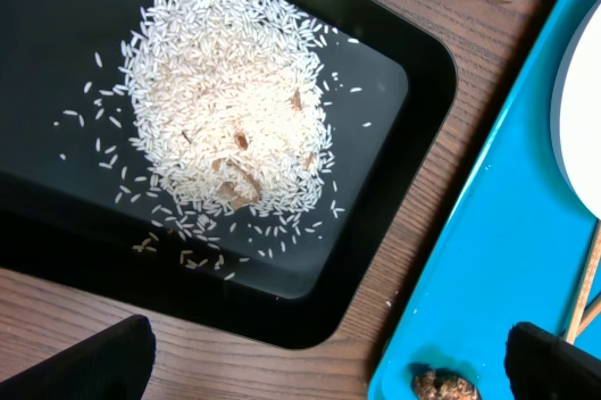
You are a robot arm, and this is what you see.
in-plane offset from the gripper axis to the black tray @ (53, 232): 15.6 centimeters to the left, 3.2 centimeters down
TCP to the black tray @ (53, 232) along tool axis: 10.7 centimeters
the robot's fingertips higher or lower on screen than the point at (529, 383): higher
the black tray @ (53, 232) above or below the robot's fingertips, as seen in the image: above
